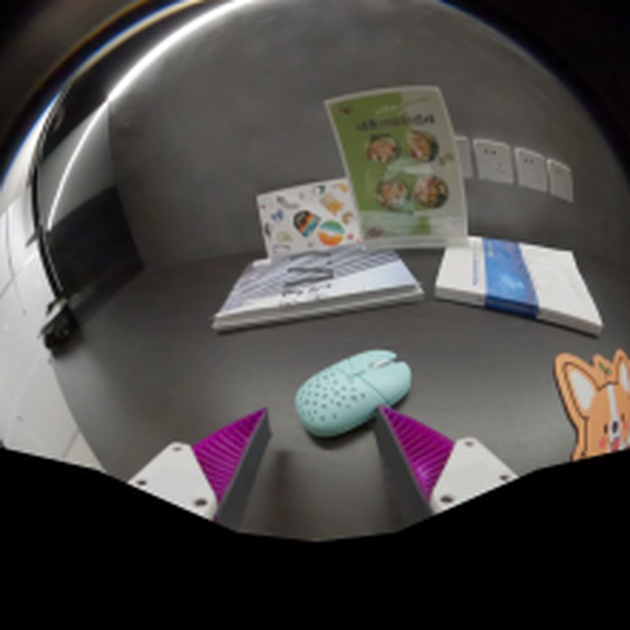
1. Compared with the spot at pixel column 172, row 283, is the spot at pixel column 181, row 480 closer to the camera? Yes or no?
yes
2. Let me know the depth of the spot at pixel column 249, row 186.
541 millimeters
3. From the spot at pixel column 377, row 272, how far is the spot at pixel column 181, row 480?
370 millimeters
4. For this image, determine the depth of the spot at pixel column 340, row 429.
179 millimeters
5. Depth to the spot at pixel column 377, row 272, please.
381 millimeters
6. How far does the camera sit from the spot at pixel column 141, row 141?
515 millimeters
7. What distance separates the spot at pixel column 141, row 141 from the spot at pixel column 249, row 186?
526 millimeters
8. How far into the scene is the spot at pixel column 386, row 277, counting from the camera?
358 millimeters
